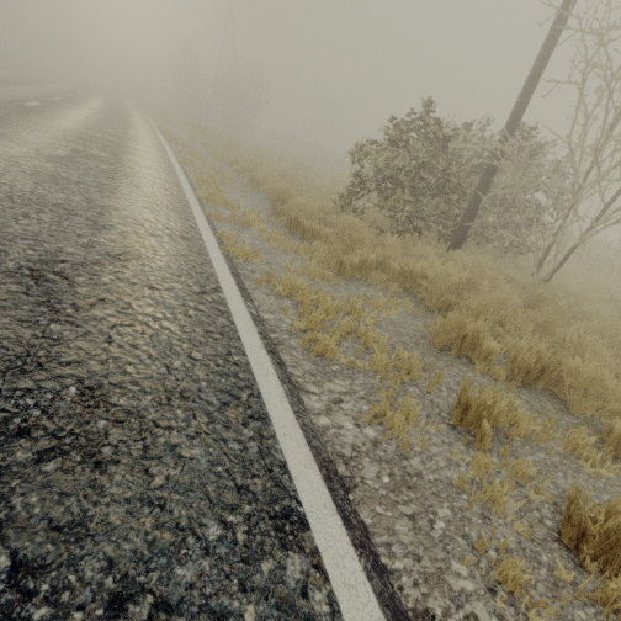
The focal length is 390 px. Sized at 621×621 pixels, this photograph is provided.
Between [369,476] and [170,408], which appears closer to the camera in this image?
[170,408]

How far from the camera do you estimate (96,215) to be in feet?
15.1

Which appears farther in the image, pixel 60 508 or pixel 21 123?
pixel 21 123

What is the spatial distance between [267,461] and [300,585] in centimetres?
61

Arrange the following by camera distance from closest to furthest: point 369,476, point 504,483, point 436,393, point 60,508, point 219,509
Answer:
point 60,508
point 219,509
point 369,476
point 504,483
point 436,393

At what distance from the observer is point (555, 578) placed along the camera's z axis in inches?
75.1

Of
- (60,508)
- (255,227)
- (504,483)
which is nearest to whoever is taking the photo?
(60,508)

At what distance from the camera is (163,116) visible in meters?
32.5

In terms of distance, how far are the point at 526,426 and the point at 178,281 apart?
10.7 ft

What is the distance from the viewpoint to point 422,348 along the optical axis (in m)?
4.19

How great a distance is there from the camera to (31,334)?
2.30 m

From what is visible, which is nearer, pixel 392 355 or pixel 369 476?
pixel 369 476

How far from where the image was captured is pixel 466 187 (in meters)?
10.8

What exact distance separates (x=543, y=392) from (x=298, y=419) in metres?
3.04

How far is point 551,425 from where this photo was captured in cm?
312

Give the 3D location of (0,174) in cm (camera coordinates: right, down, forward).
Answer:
(-357, -157, 487)

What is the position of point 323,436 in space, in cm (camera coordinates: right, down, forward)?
(9, 78, 238)

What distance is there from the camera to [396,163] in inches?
352

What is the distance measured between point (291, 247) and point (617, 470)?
486 centimetres

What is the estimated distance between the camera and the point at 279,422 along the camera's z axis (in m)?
2.25

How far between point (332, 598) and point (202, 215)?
18.9 ft

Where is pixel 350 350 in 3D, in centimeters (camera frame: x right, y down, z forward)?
(39, 38, 368)
